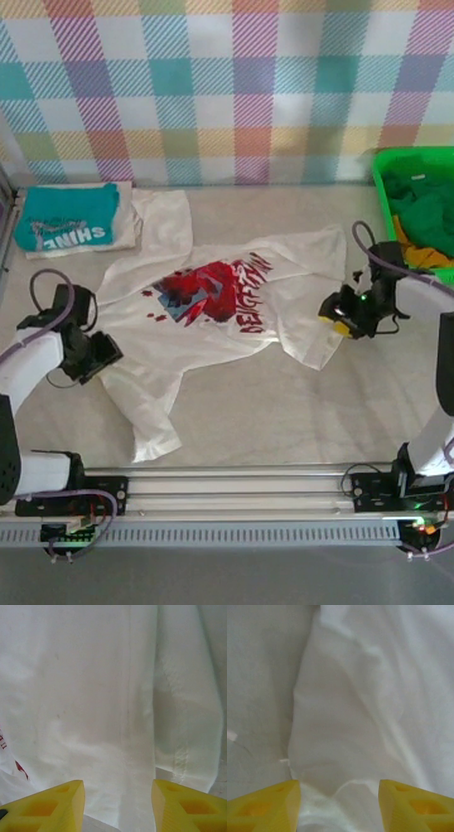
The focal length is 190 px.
gripper move toward the folded white hem at column 138, row 709 (centimeters; count right and down and forward as positive):
[1.2, -3.0, 3.2]
